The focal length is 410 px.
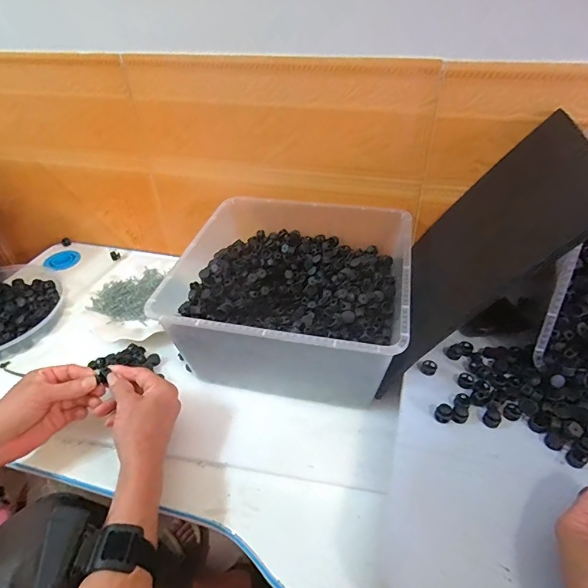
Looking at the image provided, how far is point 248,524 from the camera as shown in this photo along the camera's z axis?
1.415ft

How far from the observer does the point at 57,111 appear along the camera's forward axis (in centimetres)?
68.9

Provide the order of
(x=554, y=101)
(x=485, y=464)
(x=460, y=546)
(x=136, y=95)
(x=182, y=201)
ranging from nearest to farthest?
(x=460, y=546) → (x=485, y=464) → (x=554, y=101) → (x=136, y=95) → (x=182, y=201)

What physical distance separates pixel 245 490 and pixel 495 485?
0.261 meters

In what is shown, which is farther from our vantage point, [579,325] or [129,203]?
[129,203]

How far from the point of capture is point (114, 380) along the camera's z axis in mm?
496

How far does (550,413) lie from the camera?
437 mm

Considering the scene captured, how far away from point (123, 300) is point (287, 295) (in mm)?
273

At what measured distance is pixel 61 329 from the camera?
660 mm

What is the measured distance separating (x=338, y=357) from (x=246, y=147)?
1.216 ft

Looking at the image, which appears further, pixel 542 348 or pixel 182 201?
pixel 182 201

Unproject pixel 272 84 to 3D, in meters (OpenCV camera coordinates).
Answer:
(-0.030, -0.288, 0.561)

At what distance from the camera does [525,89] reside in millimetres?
500

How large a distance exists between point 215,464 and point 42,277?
52.1 centimetres

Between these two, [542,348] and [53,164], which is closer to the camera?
[542,348]

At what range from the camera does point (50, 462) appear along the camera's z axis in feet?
1.613

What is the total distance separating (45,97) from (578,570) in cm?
90.1

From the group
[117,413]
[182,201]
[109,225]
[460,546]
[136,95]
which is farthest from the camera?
[109,225]

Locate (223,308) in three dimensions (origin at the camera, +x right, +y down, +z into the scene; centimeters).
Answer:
(-9.4, 1.9, 54.4)

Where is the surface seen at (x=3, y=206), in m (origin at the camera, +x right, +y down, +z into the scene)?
(-0.600, -0.181, 0.843)

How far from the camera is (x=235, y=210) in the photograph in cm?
67.8

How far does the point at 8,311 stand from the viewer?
66.2 cm

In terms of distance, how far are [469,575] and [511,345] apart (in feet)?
0.927
